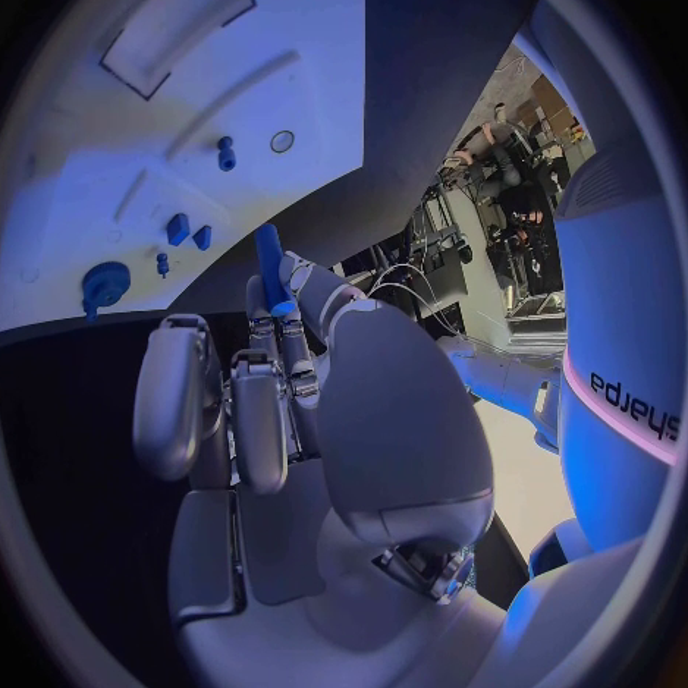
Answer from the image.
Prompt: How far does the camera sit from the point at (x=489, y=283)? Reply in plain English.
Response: The range from the camera to the point at (x=489, y=283) is 260.6 cm.

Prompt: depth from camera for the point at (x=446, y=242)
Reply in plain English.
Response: The depth of the point at (x=446, y=242) is 143.5 cm.

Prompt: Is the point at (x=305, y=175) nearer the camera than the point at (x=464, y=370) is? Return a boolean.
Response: True

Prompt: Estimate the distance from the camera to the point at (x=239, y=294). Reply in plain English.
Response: The z-distance from the camera to the point at (x=239, y=294) is 45.5 cm.

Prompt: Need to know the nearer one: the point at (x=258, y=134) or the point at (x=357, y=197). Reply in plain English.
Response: The nearer to the camera, of the point at (x=258, y=134) and the point at (x=357, y=197), is the point at (x=258, y=134).

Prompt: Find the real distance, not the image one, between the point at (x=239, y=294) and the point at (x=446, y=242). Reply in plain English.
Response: Between the point at (x=239, y=294) and the point at (x=446, y=242), the distance is 159.4 cm.

